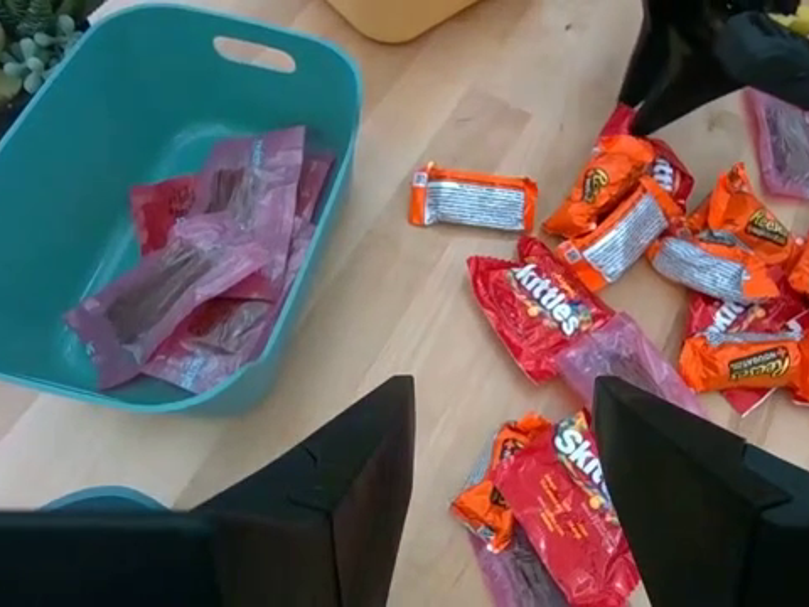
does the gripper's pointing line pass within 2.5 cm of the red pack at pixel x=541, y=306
No
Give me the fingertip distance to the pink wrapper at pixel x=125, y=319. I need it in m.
0.257 m
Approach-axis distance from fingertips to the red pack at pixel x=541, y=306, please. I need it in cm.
19.3 cm
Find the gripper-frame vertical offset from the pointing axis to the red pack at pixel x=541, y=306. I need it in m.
Down by 0.048 m
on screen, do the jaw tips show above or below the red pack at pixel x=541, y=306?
Below
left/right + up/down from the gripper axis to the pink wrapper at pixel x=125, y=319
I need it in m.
Left by 0.188 m, down by 0.048 m
